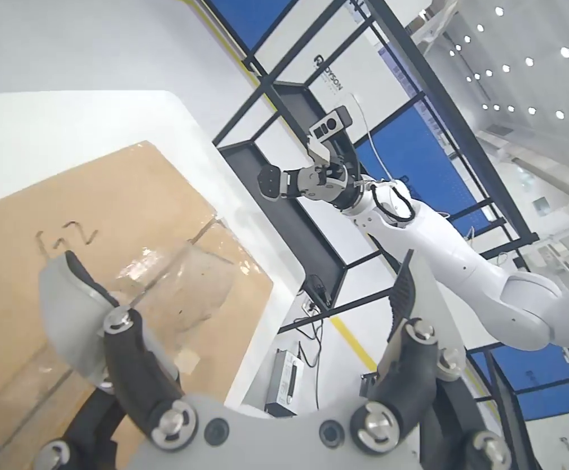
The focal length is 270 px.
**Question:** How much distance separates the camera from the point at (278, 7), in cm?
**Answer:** approximately 258.6 cm

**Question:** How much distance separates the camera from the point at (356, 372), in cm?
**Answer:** approximately 167.9 cm

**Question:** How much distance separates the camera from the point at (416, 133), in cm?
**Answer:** approximately 263.6 cm

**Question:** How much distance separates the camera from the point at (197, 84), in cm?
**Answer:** approximately 202.1 cm

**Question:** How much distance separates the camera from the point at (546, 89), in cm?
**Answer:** approximately 403.1 cm

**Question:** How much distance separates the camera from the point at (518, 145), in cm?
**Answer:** approximately 465.1 cm

